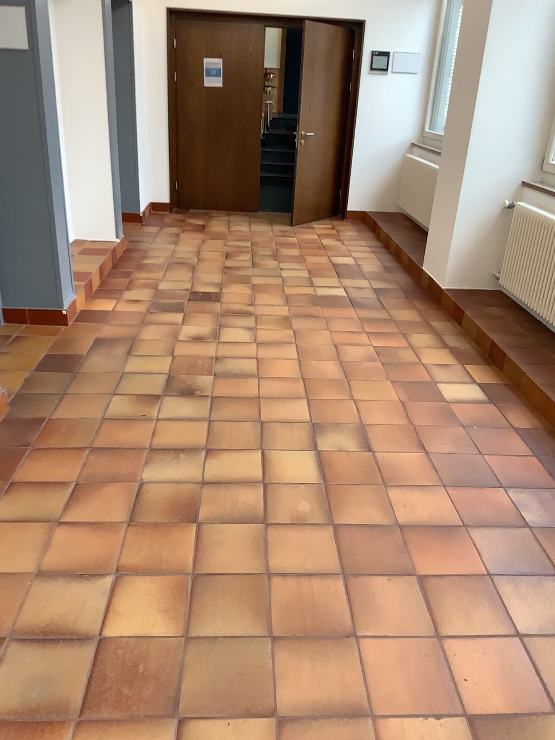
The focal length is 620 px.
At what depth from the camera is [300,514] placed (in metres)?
2.32

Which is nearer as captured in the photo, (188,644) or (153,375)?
(188,644)

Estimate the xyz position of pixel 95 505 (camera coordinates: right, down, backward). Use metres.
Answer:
(-0.68, 0.54, -2.30)

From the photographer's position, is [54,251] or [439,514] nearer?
[439,514]

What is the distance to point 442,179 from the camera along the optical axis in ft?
15.2

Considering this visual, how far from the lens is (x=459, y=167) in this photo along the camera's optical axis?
4.41 metres

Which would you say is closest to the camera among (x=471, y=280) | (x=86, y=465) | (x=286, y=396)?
(x=86, y=465)

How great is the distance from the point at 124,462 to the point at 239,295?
7.66 ft

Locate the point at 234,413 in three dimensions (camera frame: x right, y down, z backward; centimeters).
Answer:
(-21, 25, -301)

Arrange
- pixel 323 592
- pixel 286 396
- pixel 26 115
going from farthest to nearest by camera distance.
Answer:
pixel 26 115 > pixel 286 396 > pixel 323 592

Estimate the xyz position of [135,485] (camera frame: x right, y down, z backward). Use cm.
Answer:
(-55, 49, -243)

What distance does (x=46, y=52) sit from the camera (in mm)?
3436

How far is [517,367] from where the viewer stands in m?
3.52

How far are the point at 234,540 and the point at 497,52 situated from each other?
367 cm

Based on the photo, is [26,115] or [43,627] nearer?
[43,627]

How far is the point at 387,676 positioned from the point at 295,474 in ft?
3.23

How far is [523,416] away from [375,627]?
1.67m

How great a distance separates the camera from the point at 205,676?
1666mm

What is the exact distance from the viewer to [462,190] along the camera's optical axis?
4449mm

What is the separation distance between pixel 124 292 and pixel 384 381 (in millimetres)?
2185

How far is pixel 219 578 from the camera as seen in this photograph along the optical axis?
200 centimetres

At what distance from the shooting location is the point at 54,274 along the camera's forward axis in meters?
3.88

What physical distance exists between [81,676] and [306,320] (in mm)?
2929
